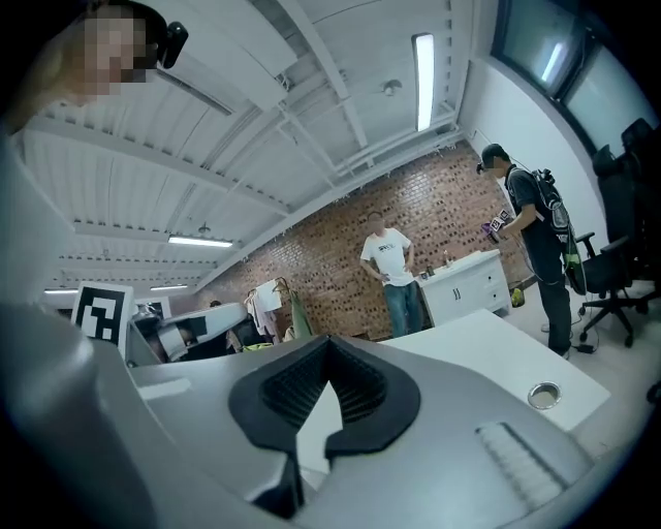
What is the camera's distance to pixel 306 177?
2280 mm

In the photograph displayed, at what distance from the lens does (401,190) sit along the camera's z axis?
2044mm

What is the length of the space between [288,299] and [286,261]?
0.72 m

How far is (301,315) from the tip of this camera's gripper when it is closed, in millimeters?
2291

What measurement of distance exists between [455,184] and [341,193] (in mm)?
1726

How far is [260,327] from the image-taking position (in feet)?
7.42

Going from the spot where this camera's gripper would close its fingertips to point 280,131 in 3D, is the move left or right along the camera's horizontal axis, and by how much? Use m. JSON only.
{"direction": "left", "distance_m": 0.458}

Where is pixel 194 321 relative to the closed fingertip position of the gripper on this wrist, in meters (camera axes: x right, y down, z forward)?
(-0.128, 0.008, 0.012)

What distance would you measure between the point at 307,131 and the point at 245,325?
2.87 metres

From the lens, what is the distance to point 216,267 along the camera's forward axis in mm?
3910

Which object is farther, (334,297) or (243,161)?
(334,297)

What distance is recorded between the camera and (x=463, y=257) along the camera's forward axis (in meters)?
1.70

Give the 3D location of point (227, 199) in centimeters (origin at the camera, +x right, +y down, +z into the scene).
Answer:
(-160.3, -93.1, 206.4)

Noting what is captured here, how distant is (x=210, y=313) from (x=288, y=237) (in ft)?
9.26

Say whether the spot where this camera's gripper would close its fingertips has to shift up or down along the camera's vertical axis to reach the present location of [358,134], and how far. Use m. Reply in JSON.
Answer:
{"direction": "up", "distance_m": 1.568}

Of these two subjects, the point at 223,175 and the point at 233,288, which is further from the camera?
the point at 233,288

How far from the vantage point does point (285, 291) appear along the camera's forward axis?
7.868 ft

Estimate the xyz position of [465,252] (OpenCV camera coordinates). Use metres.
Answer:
(1.762, -0.099, 1.686)

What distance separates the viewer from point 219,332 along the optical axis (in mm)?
136

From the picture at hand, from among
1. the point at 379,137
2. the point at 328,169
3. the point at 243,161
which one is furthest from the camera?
the point at 328,169

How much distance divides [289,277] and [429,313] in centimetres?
227.0

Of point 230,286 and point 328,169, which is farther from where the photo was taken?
point 230,286

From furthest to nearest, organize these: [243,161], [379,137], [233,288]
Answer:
[233,288] → [379,137] → [243,161]

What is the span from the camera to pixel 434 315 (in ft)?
4.83

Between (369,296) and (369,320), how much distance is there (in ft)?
1.24

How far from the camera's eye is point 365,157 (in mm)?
1913

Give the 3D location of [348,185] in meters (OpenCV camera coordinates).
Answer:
(0.265, -1.162, 2.281)
